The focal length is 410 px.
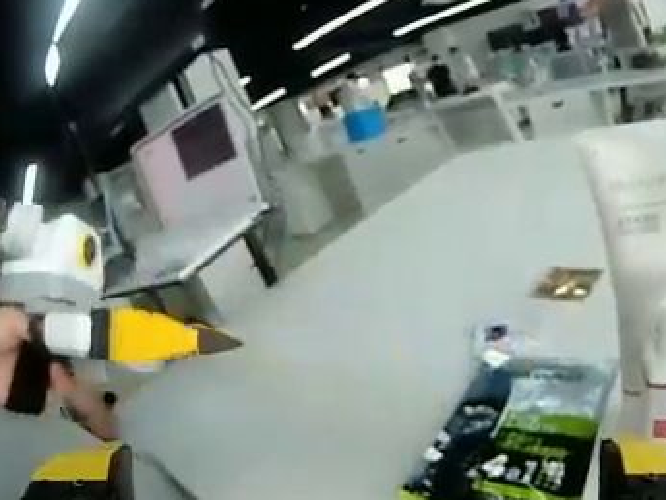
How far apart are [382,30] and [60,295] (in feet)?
16.990

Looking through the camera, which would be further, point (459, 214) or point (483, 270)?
point (459, 214)

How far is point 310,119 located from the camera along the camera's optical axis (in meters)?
5.175

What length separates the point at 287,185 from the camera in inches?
149.88

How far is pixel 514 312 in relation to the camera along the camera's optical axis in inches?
14.92

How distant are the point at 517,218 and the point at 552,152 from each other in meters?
0.425

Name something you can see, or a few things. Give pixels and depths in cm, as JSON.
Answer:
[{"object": "smaller flat sachet", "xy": [496, 342], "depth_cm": 35.1}, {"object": "small gold wrapper", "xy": [566, 283], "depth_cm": 38.0}, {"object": "white tube", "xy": [645, 266], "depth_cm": 15.6}]

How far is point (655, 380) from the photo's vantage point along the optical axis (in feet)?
0.441

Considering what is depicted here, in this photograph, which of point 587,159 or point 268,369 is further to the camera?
point 268,369

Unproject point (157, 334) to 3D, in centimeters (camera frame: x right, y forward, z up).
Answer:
(-8.7, 18.7, -4.0)

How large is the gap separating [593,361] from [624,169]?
0.184 m

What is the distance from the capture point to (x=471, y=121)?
2.059m

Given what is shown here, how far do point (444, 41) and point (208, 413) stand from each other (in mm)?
5077

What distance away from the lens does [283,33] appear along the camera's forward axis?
4436mm

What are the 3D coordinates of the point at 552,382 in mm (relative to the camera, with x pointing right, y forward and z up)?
(165, 266, -100)

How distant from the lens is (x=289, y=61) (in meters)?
4.839

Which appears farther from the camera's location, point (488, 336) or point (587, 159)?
point (488, 336)

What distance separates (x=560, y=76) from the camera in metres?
3.421
